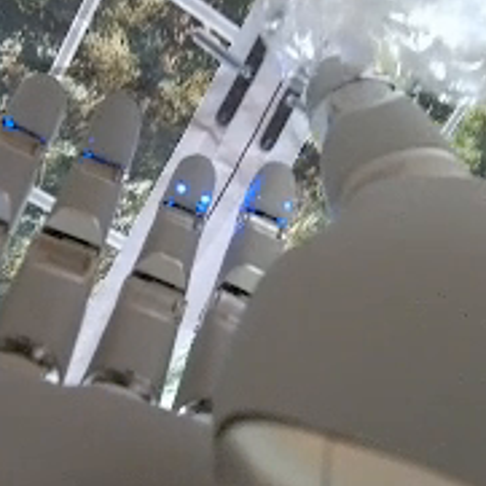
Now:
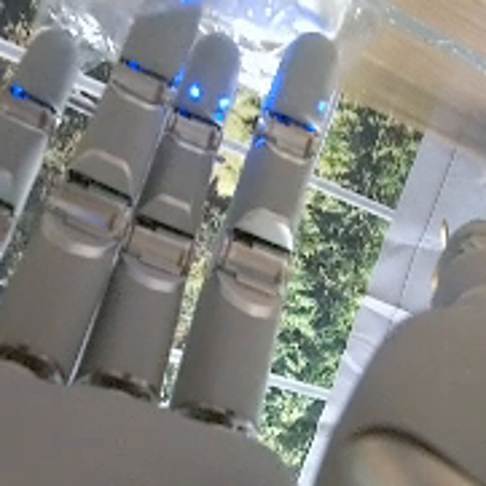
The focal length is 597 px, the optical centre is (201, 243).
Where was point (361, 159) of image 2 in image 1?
out of view
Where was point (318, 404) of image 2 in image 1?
hidden
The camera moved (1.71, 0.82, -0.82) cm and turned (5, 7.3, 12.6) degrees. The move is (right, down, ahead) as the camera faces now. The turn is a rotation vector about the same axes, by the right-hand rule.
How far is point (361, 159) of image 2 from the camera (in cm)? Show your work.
Match in image 1: out of view, so can't triangulate
Depth by eye: about 61.8 cm
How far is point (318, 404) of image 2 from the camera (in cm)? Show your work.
Match in image 1: hidden, so can't triangulate
Depth by eye: about 66.5 cm
